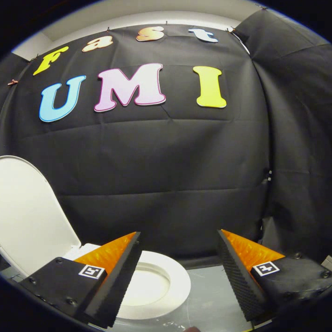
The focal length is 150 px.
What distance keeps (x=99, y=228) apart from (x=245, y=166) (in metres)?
0.923

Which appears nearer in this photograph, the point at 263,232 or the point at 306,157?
the point at 306,157

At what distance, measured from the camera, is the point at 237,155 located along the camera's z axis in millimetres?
708

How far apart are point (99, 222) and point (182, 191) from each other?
1.731 feet

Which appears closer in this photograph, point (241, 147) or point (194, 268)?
point (241, 147)

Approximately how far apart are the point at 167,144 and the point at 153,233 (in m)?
0.561

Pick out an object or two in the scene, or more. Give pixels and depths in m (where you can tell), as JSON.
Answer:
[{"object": "white toilet lid", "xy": [21, 213]}, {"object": "black cloth wall", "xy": [166, 176], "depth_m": 0.733}, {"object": "pale floor", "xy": [207, 297]}, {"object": "white toilet seat", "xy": [175, 283]}]

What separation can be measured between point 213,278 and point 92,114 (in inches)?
55.49

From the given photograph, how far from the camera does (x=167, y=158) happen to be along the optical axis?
720mm

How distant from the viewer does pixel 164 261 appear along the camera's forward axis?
0.423 m

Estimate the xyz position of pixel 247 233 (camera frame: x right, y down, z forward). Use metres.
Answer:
(0.526, 0.512, 0.783)

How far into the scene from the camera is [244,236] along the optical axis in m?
0.786

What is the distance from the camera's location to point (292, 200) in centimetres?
53.4

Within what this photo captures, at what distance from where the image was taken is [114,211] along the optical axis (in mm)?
750

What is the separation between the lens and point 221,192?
29.03 inches

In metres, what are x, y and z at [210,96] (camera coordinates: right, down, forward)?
(0.220, -0.411, 0.667)

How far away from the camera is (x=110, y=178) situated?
2.397 ft
